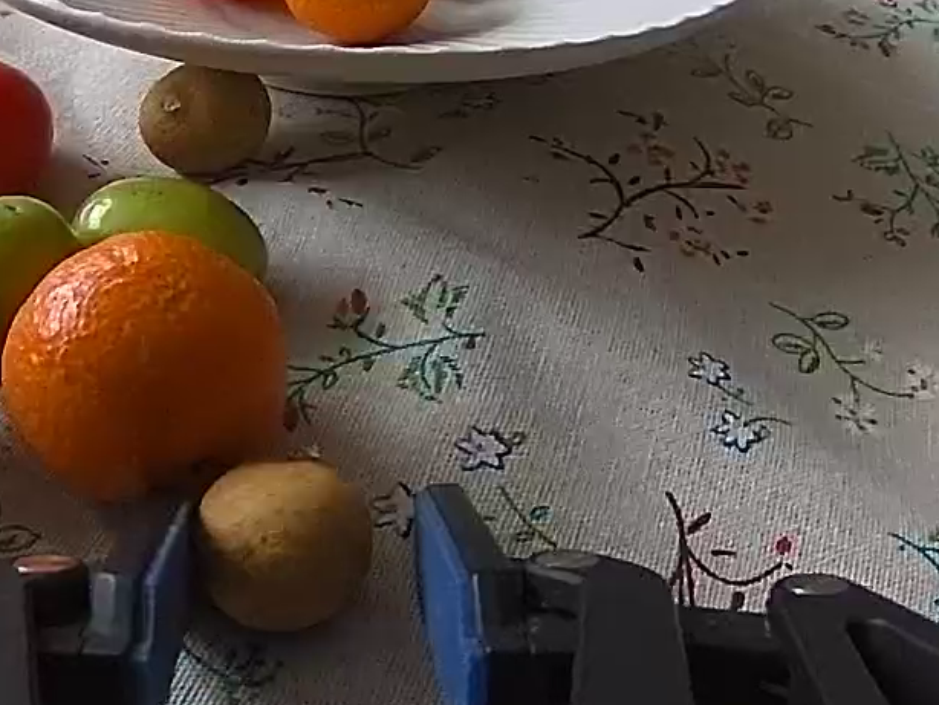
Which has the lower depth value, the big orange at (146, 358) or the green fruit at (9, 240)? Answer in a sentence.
Looking at the big orange at (146, 358) and the green fruit at (9, 240), the camera sits closer to the big orange.
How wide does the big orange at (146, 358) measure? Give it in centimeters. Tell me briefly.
The width of the big orange at (146, 358) is 4.0 cm.
